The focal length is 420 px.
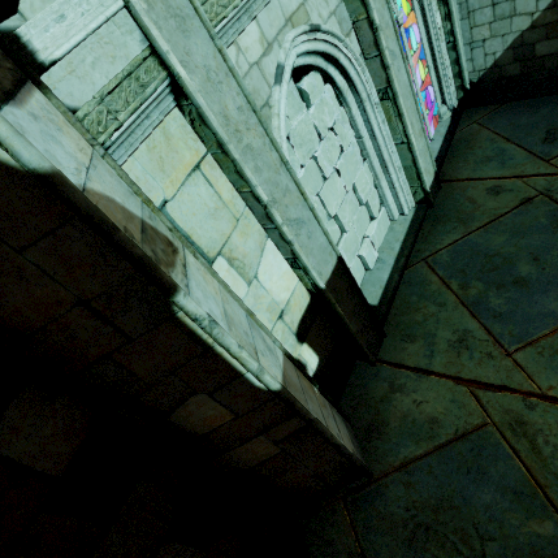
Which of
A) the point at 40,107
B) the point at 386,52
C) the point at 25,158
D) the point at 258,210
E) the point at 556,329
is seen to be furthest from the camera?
the point at 386,52

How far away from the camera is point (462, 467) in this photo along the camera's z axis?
500 cm

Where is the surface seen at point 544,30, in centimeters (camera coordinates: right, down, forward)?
(501, -470, 769)

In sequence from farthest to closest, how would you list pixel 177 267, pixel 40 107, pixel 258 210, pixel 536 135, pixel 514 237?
pixel 536 135
pixel 514 237
pixel 258 210
pixel 177 267
pixel 40 107

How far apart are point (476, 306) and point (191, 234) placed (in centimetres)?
451

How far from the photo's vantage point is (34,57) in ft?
8.57

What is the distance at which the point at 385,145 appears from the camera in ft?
22.7

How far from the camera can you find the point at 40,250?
7.85 ft

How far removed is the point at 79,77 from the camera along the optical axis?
110 inches

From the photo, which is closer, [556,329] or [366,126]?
[556,329]

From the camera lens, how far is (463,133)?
877cm

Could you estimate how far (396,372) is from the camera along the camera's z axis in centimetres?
615

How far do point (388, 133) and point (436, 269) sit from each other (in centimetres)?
241

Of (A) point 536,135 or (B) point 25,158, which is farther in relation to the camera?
(A) point 536,135

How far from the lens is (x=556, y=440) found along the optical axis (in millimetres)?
4713

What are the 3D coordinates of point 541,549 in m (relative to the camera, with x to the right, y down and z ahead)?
(2.67, 2.75, 4.21)

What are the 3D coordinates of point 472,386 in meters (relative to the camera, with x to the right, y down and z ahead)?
(2.58, 1.43, 5.51)

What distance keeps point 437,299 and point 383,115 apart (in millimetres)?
3081

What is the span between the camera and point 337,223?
675 centimetres

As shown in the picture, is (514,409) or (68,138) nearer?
(68,138)

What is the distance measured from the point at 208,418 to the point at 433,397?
335cm

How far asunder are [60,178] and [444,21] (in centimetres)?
873

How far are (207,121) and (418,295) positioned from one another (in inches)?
183
